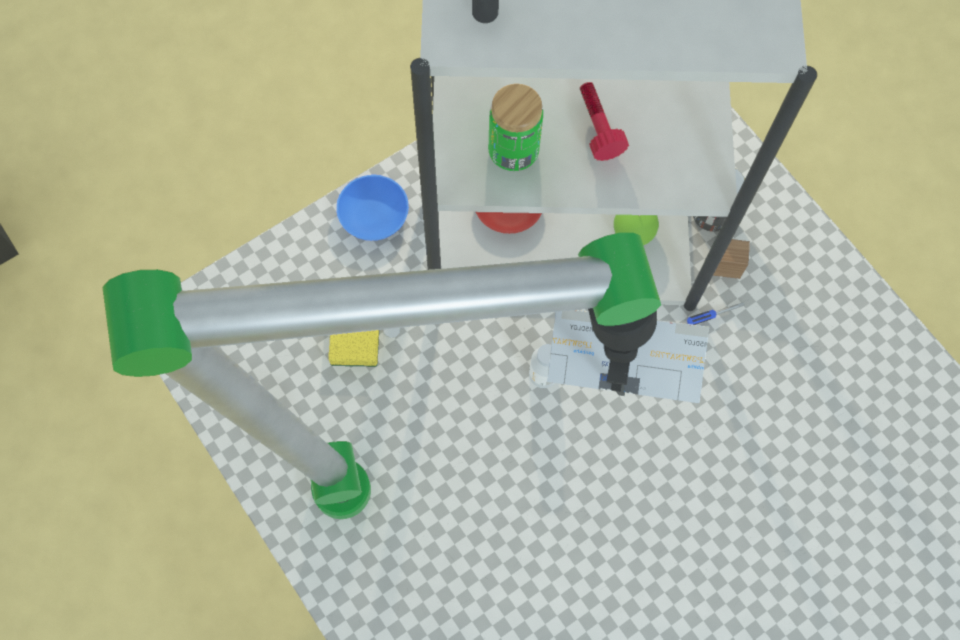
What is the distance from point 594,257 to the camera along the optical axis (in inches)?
42.58

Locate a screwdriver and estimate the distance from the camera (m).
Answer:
[710,315], 1.753 m

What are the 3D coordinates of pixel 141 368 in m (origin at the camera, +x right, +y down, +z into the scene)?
(-0.278, 0.040, 0.939)

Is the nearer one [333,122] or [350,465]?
[350,465]

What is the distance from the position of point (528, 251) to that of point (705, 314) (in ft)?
0.950

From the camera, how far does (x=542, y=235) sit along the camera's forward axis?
1.794 m

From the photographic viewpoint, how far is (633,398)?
5.646 ft

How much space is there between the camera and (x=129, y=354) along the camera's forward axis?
0.905 meters

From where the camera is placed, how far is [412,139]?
276.0 cm

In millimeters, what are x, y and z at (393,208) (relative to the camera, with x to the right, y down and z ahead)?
(-138, -178, 1821)

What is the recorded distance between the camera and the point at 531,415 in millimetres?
1710

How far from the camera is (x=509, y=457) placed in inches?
66.44

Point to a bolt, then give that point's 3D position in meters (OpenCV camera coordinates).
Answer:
(606, 136), at (0.160, -0.232, 1.440)

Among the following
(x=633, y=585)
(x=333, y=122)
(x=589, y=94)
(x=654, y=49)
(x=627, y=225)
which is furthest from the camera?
(x=333, y=122)

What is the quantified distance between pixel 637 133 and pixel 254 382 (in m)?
0.634

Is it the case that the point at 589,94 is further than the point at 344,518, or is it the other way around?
the point at 344,518

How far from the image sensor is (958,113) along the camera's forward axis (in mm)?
2800

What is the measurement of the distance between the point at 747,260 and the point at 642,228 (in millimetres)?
167

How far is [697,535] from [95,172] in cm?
176.0
